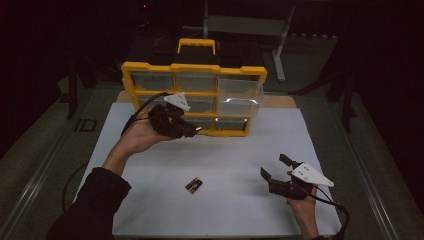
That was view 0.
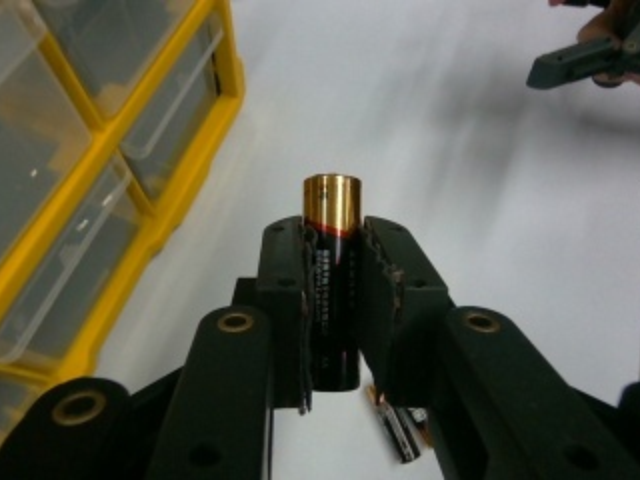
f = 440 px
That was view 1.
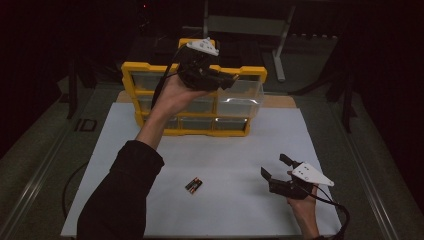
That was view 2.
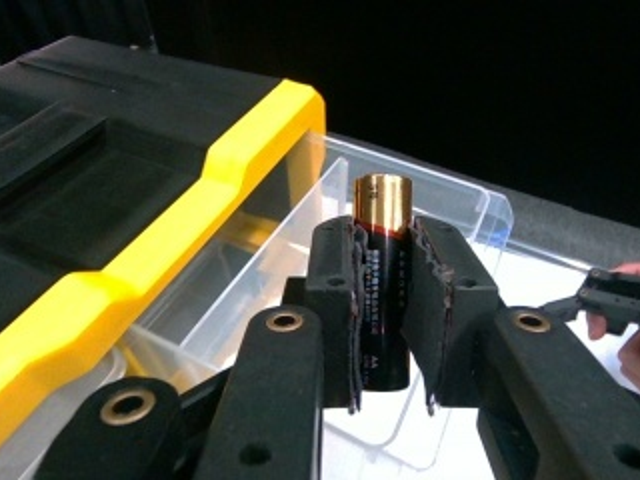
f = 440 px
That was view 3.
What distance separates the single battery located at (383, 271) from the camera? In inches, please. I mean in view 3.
about 3.7 inches
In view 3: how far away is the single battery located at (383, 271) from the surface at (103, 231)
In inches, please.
about 4.0 inches
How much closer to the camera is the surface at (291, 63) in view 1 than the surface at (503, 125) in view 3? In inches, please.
33.6 inches
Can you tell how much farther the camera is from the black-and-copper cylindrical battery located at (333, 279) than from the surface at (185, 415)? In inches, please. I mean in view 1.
about 1.6 inches
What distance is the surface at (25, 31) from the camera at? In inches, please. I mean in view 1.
about 5.7 inches
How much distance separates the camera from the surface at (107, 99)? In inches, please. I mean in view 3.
about 7.7 inches
